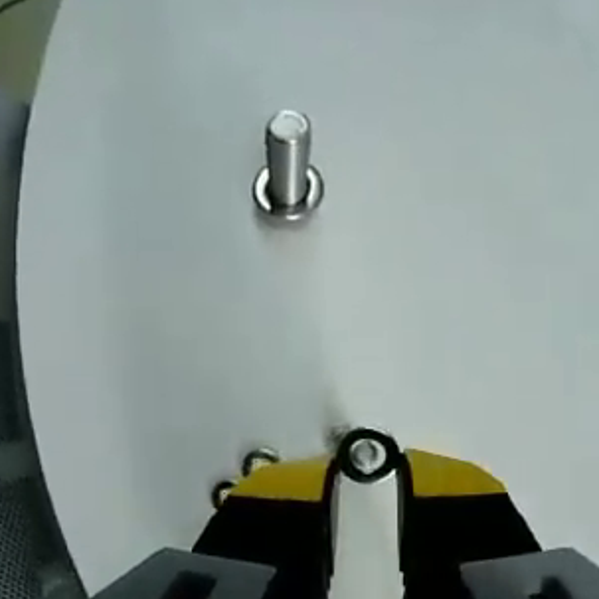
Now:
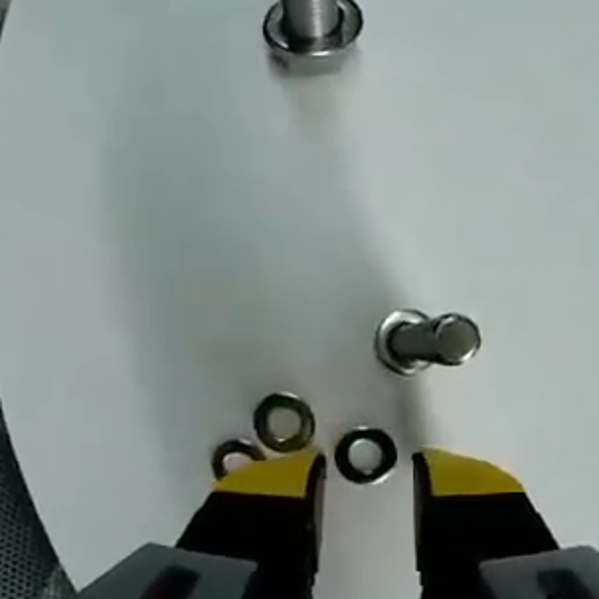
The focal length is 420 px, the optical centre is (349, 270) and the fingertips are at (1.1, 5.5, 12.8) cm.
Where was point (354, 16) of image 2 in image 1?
[318, 186]
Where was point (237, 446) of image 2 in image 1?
[229, 484]
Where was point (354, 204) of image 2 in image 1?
[315, 331]
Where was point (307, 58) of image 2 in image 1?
[283, 218]
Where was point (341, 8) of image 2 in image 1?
[309, 179]
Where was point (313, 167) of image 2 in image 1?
[286, 299]
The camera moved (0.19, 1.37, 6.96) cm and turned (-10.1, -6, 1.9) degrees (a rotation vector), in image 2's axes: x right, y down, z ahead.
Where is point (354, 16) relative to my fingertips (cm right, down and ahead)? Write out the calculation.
Same point in image 1: (318, 186)
Lens distortion: too large to triangulate
Estimated depth ≈ 13.5 cm
Right of the camera ≈ 0.2 cm
Down from the camera ≈ -9.4 cm
From the fingertips = (right, down, depth) - fingertips = (0.2, -9.4, 13.5) - (1.1, 5.5, 12.8) = (-0.9, -14.9, 0.7) cm
Would the fingertips close on that exact spot? no
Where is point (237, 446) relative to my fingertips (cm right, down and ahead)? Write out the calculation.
Same point in image 1: (229, 484)
Lens distortion: too large to triangulate
Estimated depth ≈ 12.4 cm
Right of the camera ≈ -3.6 cm
Down from the camera ≈ 5.7 cm
From the fingertips = (right, down, depth) - fingertips = (-3.6, 5.7, 12.4) - (1.1, 5.5, 12.8) = (-4.7, 0.2, -0.4) cm
Would the fingertips close on that exact spot? maybe
